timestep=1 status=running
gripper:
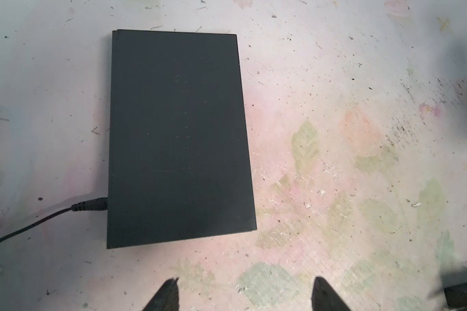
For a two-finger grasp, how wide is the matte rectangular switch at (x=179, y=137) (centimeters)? 10.1 cm
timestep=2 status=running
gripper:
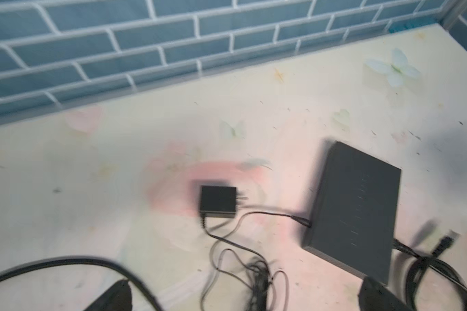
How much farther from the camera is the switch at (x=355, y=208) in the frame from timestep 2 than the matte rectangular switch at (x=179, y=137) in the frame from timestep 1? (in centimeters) 13.6 cm
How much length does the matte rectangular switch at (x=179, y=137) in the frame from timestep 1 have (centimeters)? 15.6 cm
